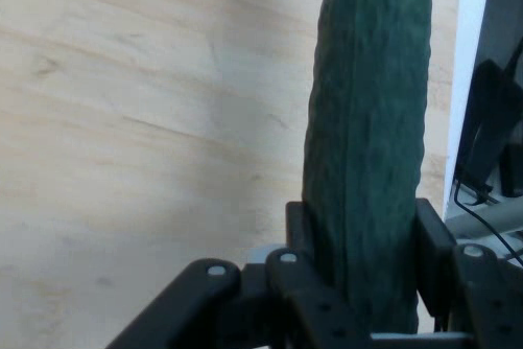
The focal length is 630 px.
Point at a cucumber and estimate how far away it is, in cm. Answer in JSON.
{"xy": [363, 145], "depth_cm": 17.3}
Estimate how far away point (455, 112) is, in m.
0.344
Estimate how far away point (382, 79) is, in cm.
17.5
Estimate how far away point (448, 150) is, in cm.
32.3
